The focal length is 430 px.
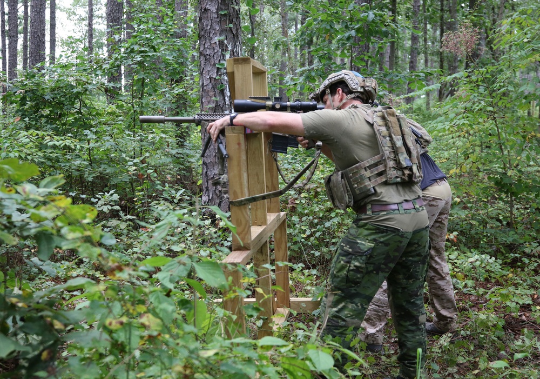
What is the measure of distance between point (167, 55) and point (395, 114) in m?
5.40

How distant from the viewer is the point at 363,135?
3.04 meters

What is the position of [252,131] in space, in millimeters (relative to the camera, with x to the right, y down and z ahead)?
(-121, -399, 2961)

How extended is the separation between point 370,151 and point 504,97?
4715mm

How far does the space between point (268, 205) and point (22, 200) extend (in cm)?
266

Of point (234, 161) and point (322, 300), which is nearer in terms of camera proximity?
point (234, 161)

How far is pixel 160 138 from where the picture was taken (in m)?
6.78

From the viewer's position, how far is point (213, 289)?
13.6ft

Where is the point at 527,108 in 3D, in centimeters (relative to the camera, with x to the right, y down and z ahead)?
(376, -117, 626)

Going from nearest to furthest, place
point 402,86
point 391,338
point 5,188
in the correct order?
1. point 5,188
2. point 391,338
3. point 402,86

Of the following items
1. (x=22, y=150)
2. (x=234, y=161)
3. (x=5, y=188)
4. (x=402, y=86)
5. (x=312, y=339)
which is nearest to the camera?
(x=5, y=188)

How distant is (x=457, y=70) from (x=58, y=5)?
37.7m

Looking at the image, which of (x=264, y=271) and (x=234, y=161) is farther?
(x=264, y=271)

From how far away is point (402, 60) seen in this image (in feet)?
73.3

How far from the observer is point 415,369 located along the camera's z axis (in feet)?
11.2

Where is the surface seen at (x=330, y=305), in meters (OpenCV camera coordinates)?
(0.42, 0.81, 3.00)

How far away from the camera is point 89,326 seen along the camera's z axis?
122 inches

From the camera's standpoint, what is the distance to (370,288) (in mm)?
3014

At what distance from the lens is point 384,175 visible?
3.04 meters

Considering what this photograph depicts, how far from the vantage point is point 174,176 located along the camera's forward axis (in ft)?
25.6

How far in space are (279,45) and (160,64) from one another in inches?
155

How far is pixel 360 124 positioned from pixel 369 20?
3.94 meters

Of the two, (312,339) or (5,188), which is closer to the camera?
(5,188)
